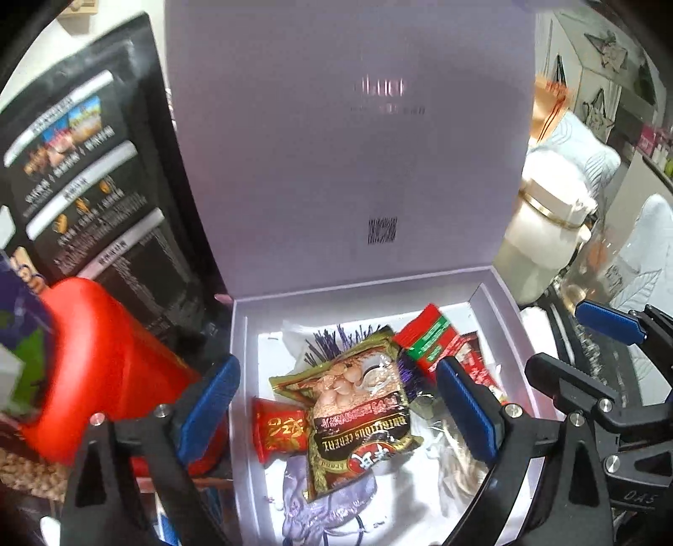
(1) Where along the depth axis is the spot at (114, 321), counting from the camera?
Solution: approx. 8.2cm
(2) Is the spot at (467, 381) set back farther from the camera than the spot at (455, 435)?
Solution: no
(3) Find the depth of the spot at (280, 311).
Solution: approx. 19.7cm
(4) What's the depth to the spot at (162, 231)?
Solution: approx. 13.8cm
